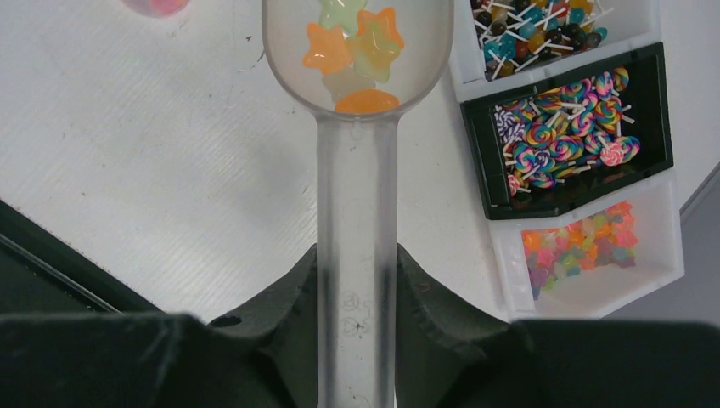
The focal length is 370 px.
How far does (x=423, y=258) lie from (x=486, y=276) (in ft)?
0.27

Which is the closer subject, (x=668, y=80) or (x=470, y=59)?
(x=470, y=59)

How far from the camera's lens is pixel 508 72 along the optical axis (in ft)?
1.14

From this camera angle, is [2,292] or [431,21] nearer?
[431,21]

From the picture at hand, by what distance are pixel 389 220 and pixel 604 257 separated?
39.6cm

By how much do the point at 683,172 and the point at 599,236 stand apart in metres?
0.17

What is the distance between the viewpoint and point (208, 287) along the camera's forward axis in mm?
336

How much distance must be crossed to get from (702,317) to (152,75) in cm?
64.1

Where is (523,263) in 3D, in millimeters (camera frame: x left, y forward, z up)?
(-161, 363, -55)

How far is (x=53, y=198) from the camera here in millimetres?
295

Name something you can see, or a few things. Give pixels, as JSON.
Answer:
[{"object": "clear plastic scoop", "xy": [357, 195]}]

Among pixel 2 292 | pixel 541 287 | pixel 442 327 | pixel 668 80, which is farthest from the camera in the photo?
pixel 668 80

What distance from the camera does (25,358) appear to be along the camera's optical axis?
3.2cm

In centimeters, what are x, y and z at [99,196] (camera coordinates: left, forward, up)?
(21.8, 30.3, 0.9)

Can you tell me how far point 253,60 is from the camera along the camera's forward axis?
1.046ft

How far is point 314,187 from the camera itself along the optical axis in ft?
1.14

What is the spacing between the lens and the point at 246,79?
320 millimetres

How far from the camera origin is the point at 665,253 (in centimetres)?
37.5
